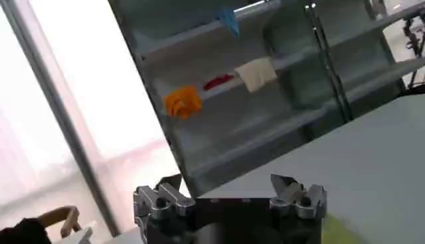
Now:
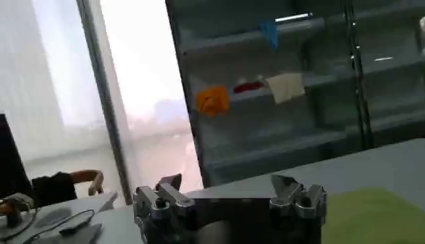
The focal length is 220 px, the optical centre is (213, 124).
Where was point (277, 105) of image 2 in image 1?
[252, 94]
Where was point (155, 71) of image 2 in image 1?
[116, 83]
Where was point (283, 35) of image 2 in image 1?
[243, 21]
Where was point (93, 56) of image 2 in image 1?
[41, 78]
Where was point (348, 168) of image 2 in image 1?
[344, 143]
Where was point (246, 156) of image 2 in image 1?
[231, 154]
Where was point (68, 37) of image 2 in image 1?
[4, 62]
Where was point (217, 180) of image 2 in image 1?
[206, 186]
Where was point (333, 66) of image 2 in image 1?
[299, 44]
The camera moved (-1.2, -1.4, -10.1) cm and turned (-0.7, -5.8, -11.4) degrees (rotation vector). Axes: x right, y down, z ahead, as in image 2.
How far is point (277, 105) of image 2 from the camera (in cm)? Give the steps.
In image 1: (252, 94)
Lens distortion: small
With the camera's turn undone = (252, 94) rotated by (0.7, 5.8, 11.4) degrees = (281, 101)
Disparity in x = 281 − 277 = 4 px, too small to triangulate
Depth by eye ≈ 165.8 cm
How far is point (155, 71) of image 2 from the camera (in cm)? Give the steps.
In image 1: (116, 83)
Lens distortion: small
With the camera's turn undone = (116, 83) rotated by (0.7, 5.8, 11.4) degrees = (151, 66)
Disparity in y = 66 − 71 = -5 px, too small to triangulate
Depth by eye ≈ 179.5 cm
